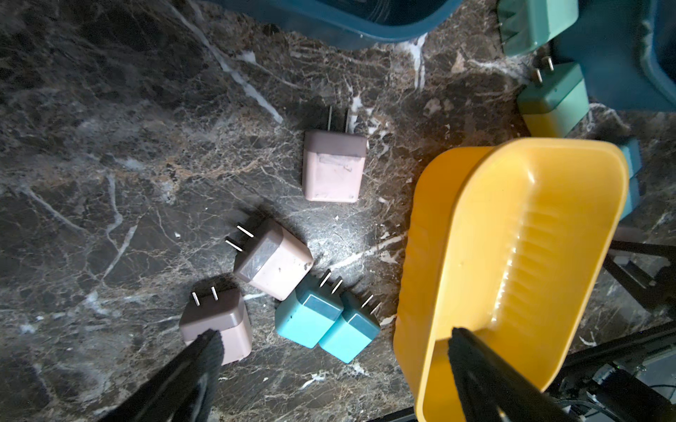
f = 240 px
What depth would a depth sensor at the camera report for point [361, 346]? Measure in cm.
21.1 centimetres
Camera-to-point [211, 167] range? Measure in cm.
16.5 centimetres
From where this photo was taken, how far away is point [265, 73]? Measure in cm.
15.8 centimetres
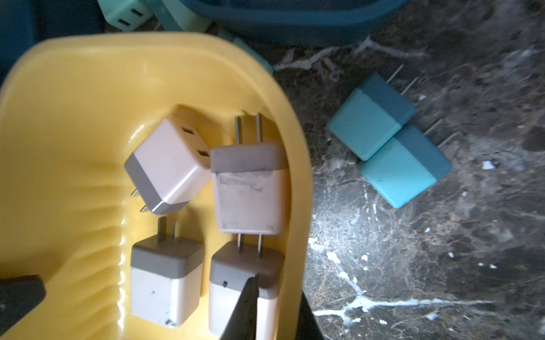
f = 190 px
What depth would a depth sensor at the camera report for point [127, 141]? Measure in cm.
12.8 centimetres
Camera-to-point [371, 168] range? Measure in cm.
14.1 centimetres
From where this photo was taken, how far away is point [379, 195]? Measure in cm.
16.7 centimetres
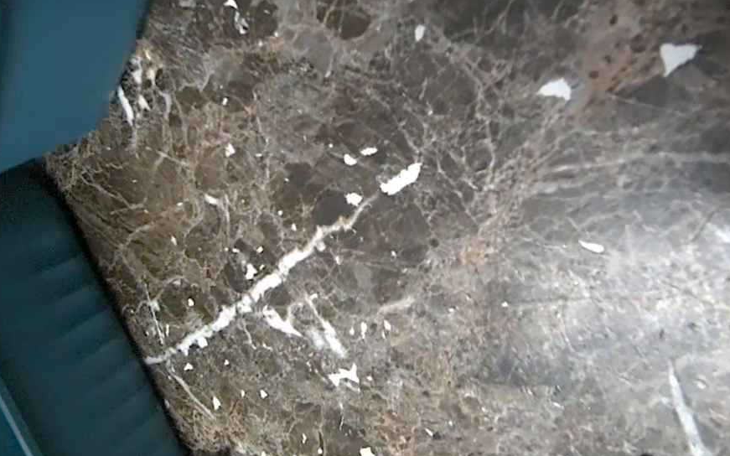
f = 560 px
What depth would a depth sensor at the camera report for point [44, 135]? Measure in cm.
21.8 centimetres
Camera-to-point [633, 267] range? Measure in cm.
14.2 centimetres
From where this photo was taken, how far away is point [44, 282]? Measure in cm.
31.0 centimetres
